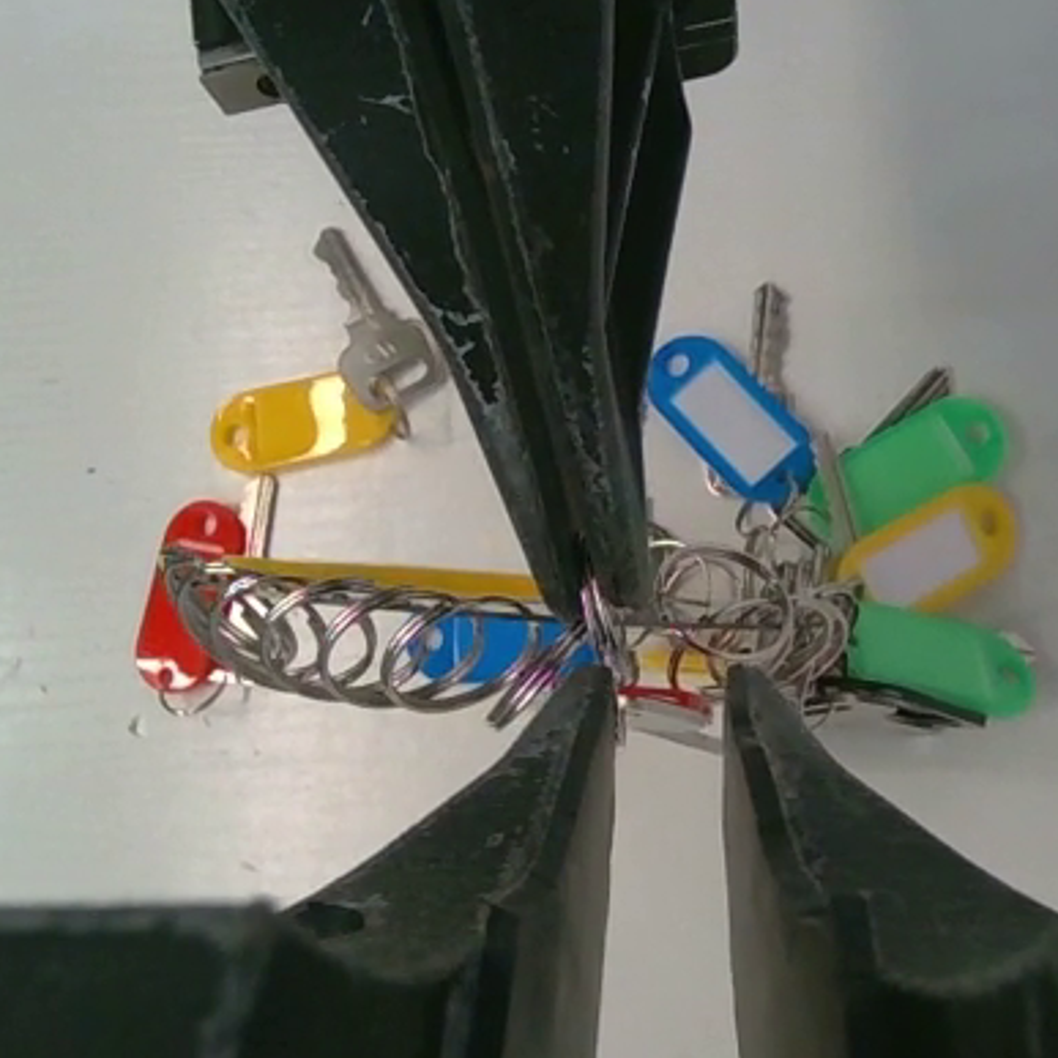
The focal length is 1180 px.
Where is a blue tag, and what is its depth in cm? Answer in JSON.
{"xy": [731, 419], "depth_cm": 28.0}
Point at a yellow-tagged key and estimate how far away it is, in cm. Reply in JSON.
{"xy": [296, 422], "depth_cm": 29.5}
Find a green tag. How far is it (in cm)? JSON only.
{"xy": [939, 449], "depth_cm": 26.7}
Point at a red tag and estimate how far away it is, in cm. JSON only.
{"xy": [206, 529], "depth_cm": 29.7}
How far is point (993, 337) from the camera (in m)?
0.28
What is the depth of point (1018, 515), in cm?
27.2
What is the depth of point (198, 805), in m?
0.29
